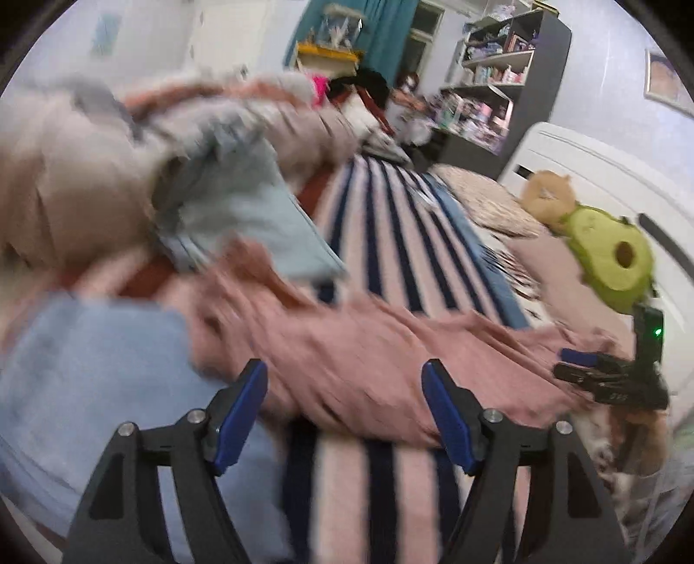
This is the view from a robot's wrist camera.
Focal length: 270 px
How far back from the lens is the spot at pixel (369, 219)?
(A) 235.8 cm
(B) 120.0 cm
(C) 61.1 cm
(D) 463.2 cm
C
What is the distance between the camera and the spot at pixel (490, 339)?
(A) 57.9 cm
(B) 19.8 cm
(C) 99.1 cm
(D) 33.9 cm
D
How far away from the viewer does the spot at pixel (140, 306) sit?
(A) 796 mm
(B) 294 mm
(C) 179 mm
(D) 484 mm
C
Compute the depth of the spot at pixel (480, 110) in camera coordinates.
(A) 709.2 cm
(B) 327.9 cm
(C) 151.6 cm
C
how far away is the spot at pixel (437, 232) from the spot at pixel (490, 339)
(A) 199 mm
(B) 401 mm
B
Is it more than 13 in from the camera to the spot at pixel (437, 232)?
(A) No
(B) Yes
B
